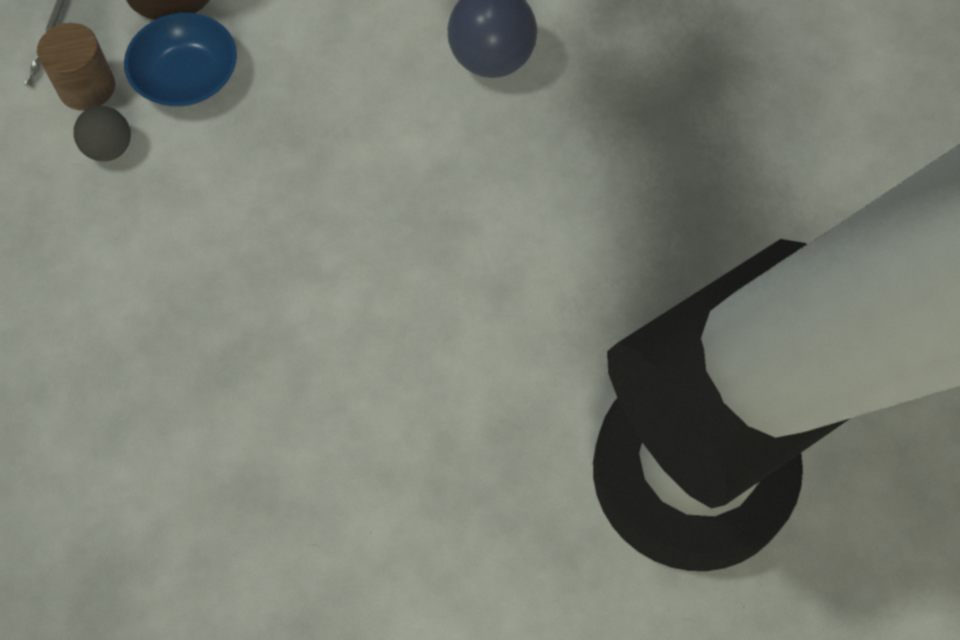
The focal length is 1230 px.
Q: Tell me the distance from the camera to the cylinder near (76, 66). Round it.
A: 0.88 m
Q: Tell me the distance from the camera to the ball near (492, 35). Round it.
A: 0.88 m
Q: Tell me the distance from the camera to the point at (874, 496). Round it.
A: 0.80 m
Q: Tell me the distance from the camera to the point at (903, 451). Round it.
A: 0.81 m
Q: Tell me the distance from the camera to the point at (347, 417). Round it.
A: 0.82 m
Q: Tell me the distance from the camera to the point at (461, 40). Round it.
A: 0.89 m
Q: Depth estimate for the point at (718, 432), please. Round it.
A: 0.58 m
